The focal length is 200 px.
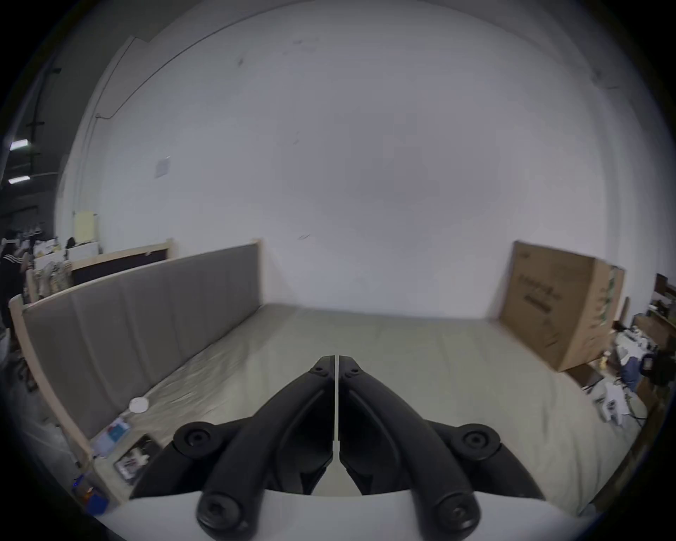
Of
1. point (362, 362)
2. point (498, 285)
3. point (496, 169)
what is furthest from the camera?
point (498, 285)

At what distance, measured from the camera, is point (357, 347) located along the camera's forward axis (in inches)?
31.80

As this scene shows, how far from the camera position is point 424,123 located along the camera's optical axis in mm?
845

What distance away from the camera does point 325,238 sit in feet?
3.523

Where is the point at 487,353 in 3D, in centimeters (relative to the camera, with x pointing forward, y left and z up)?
(68.0, -66.2, -36.3)

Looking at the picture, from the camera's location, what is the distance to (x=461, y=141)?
2.703ft

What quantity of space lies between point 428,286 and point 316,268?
0.627 meters

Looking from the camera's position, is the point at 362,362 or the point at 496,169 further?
the point at 496,169

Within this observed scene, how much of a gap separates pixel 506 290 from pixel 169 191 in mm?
2589

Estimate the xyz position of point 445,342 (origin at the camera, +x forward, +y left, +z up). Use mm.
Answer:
(816, -500, -333)

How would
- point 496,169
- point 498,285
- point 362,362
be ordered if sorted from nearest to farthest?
point 362,362
point 496,169
point 498,285

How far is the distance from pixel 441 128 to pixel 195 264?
135.1 centimetres

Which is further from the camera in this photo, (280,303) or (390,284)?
(280,303)

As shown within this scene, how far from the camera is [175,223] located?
1235 millimetres

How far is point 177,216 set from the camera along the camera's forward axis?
4.005ft

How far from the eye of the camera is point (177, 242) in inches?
49.68

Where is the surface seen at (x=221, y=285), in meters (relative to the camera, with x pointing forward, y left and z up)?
(0.754, 0.493, -0.059)

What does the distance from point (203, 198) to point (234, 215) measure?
342mm

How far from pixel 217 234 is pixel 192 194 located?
1.393 feet

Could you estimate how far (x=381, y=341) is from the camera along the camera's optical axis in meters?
0.856

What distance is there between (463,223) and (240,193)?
4.330 feet

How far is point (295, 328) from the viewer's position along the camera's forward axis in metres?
0.965
